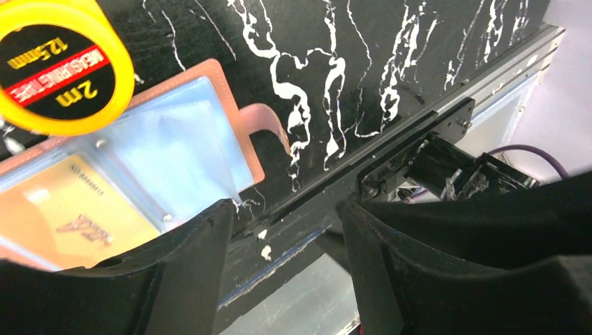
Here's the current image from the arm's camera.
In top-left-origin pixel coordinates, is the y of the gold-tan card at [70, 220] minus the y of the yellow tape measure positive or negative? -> Positive.
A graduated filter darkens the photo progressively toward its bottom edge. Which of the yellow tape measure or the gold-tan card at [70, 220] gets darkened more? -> The gold-tan card.
